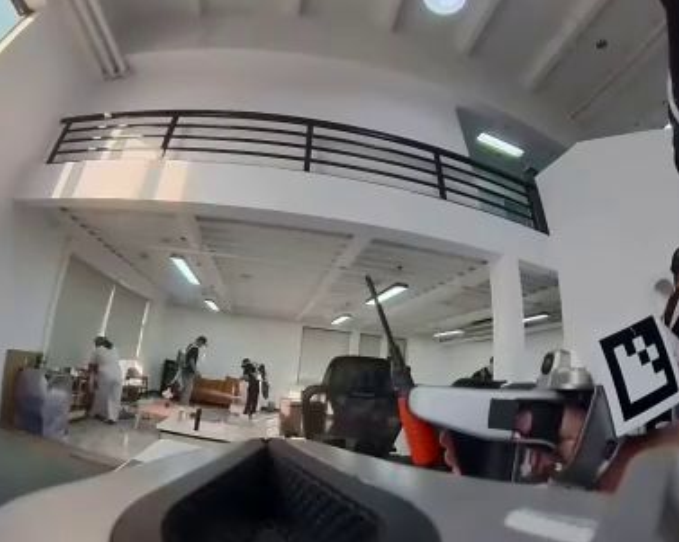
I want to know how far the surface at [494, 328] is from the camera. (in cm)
288.7

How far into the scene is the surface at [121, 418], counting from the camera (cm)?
332.1

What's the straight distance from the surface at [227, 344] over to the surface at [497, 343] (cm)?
538.7

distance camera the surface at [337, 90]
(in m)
3.471

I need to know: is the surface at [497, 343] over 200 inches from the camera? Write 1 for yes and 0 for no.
0

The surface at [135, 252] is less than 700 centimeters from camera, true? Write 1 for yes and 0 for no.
1

